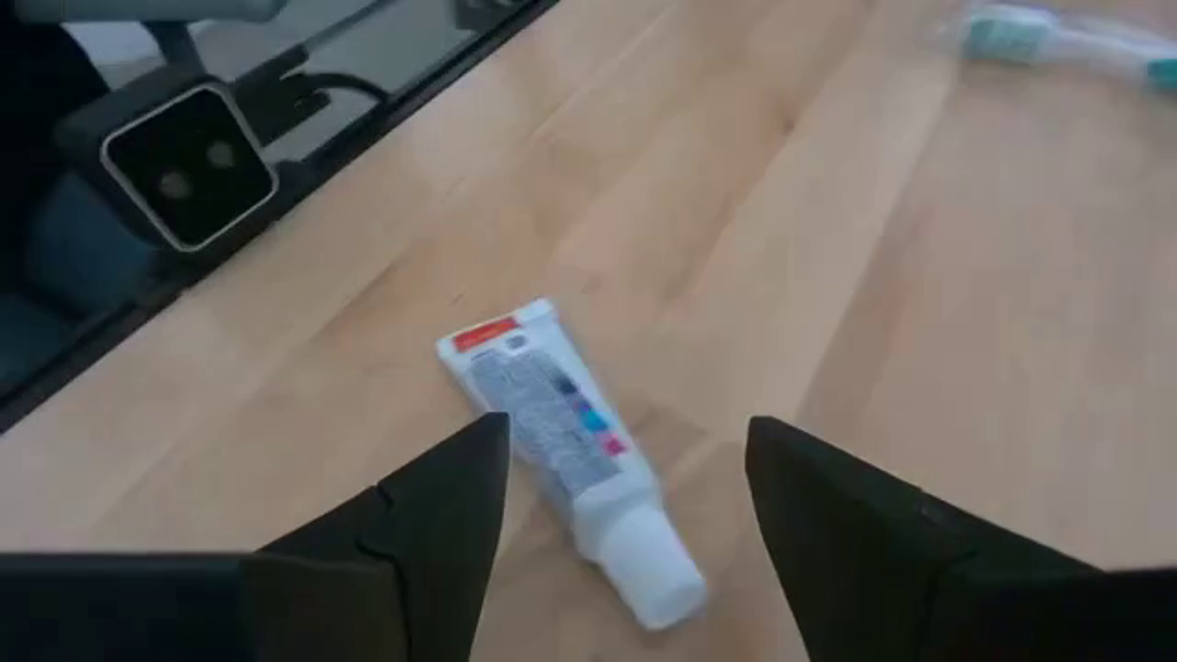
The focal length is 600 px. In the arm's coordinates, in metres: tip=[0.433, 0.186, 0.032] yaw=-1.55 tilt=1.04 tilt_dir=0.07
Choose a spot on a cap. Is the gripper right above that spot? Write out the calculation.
Cap: pixel (648, 563)
Where the gripper would land: (642, 485)
Gap right in the image ≈ 0.000 m
Gap up in the image ≈ -0.015 m
Image right, in the arm's axes = (cos(yaw), sin(yaw)) = (cos(-1.55), sin(-1.55)) = (0.021, -1.000)
Image up, in the arm's axes = (-sin(yaw), cos(yaw)) = (1.000, 0.021)
Move = gap right × image right + gap up × image up = 0.000 × (0.021, -1.000) + (-0.015) × (1.000, 0.021) = (-0.015, 0.000) m
New position = tip + move = (0.433, 0.186) + (-0.015, 0.000) = (0.418, 0.186) m
Length of the move = √((-0.015)² + 0.000²) = 0.015 m
Lined up (within 0.02 m)? 0.015 < 0.02, so yes
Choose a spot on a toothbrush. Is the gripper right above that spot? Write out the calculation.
Toothbrush: pixel (1023, 35)
Where the gripper would land: (642, 485)
Gap right in the image ≈ 0.165 m
Gap up in the image ≈ 0.192 m
Image right, in the arm's axes = (cos(yaw), sin(yaw)) = (cos(-1.55), sin(-1.55)) = (0.021, -1.000)
Image up, in the arm's axes = (-sin(yaw), cos(yaw)) = (1.000, 0.021)
Move = gap right × image right + gap up × image up = 0.165 × (0.021, -1.000) + 0.192 × (1.000, 0.021) = (0.195, -0.161) m
New position = tip + move = (0.433, 0.186) + (0.195, -0.161) = (0.628, 0.025) m
Length of the move = √(0.195² + (-0.161)²) = 0.253 m
Lined up (within 0.02 m)? 0.253 ≥ 0.02, so no
